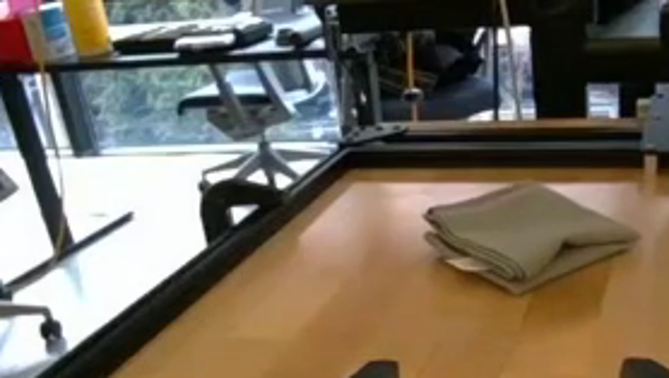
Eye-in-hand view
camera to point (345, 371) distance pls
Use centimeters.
The depth is 45.9cm.

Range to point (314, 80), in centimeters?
About 296.8cm from the camera.

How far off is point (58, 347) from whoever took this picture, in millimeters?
It's about 2294mm away.

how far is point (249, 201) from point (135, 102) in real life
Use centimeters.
My estimate is 301.6cm.

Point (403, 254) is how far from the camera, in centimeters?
Looks like 60.9cm.

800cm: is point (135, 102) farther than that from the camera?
no

